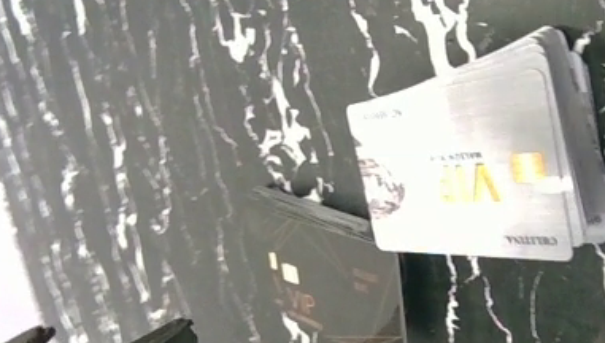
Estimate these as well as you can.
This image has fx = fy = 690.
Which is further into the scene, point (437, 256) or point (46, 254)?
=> Farther: point (46, 254)
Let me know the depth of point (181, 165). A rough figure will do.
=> Approximately 42 centimeters.
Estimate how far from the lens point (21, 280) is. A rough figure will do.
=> Approximately 86 centimeters.
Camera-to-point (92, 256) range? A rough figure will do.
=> Its depth is about 61 centimeters.
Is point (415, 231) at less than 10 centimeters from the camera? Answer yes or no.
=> No.
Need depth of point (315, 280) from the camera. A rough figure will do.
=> Approximately 30 centimeters.
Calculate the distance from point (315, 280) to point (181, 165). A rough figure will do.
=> Somewhere around 15 centimeters.
